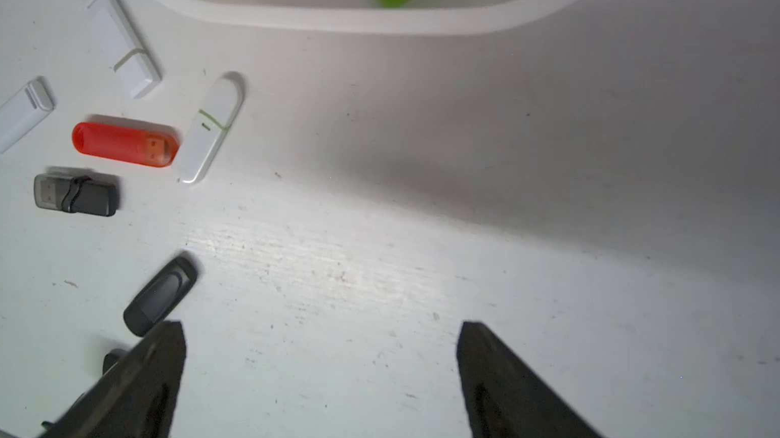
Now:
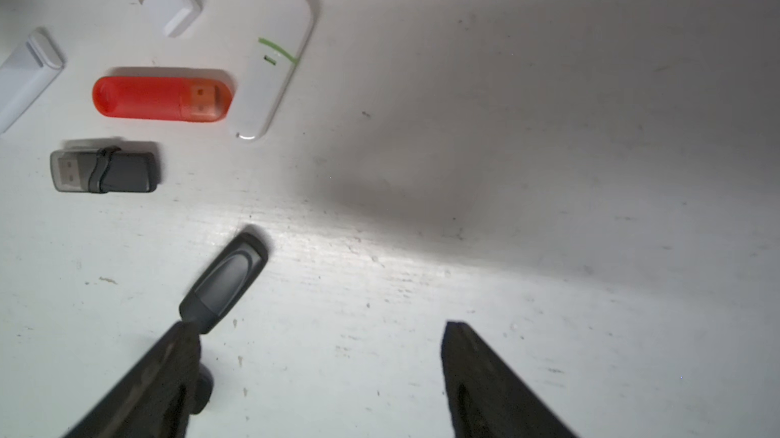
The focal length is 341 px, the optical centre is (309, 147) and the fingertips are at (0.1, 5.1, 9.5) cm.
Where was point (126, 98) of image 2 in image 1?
[98, 140]
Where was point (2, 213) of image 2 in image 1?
out of view
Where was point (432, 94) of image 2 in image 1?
[326, 165]
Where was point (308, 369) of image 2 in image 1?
[222, 376]
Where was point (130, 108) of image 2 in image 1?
[100, 149]
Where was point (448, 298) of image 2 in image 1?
[332, 327]
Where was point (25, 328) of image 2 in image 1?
[0, 317]
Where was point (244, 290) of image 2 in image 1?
[175, 304]
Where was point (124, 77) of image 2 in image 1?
[98, 124]
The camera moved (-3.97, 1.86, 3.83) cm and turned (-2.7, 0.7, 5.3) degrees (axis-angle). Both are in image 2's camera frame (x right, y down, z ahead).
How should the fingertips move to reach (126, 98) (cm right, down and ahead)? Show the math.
Same point in image 1: (98, 140)
Lens distortion: small
With the camera's turn undone = (98, 140) rotated by (2.7, -0.7, -5.3) degrees = (92, 144)
Shift in y = 144 - 98 = 46 px
Pixels from centre = 144 - 147 = -3 px
Depth = (focal length * move down - pixels from centre * move ahead) / shift = (341 * 1.86 - (-3) * 3.83) / 46 = (634.26 - (-11.49)) / 46 = 645.75 / 46 = 14.0 cm
Right of the camera = (x - centre x) * depth / focal length = (126 - 309) * 14.0 / 341 = -7.5 cm
Down from the camera = (y - centre y) * depth / focal length = (98 - 147) * 14.0 / 341 = -2.0 cm
Offset = (right, down, depth) - fingertips = (-7.5, -2.0, 14.0) - (0.1, 5.1, 9.5) = (-7.6, -7.1, 4.5) cm
If I closed now, would that point be between the fingertips? no
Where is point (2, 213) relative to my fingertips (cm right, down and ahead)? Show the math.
Same point in image 1: out of view, so can't triangulate
Estimated depth ≈ 17.9 cm
Right of the camera ≈ -16.2 cm
Down from the camera ≈ 3.2 cm
Offset = (right, down, depth) - fingertips = (-16.2, 3.2, 17.9) - (0.1, 5.1, 9.5) = (-16.3, -1.9, 8.4) cm
If I closed now, would that point be between the fingertips? no
